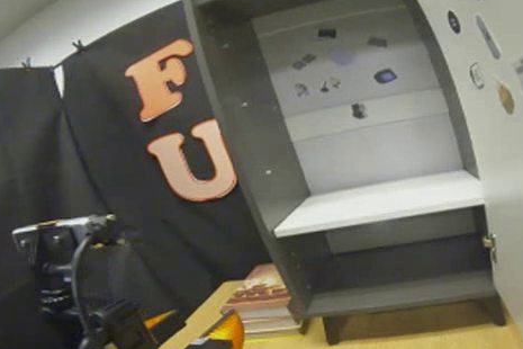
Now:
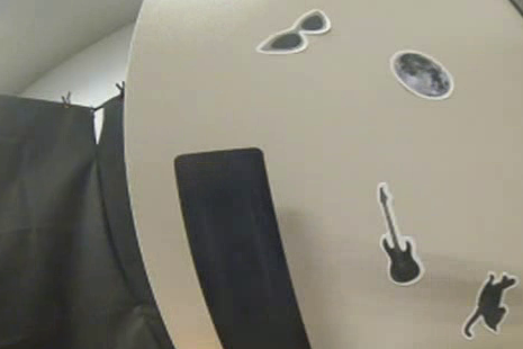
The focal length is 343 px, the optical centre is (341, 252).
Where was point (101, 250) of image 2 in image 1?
[84, 186]
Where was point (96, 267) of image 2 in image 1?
[80, 203]
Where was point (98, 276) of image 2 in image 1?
[83, 210]
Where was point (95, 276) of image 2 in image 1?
[80, 211]
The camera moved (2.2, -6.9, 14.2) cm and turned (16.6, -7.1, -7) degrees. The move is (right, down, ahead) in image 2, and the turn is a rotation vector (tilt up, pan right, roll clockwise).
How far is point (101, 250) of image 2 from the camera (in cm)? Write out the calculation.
Same point in image 1: (84, 186)
Lens distortion: too large to triangulate
Depth by eye ≈ 83.8 cm
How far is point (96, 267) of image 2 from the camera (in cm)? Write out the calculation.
Same point in image 1: (80, 203)
Lens distortion: too large to triangulate
Depth by eye ≈ 84.5 cm
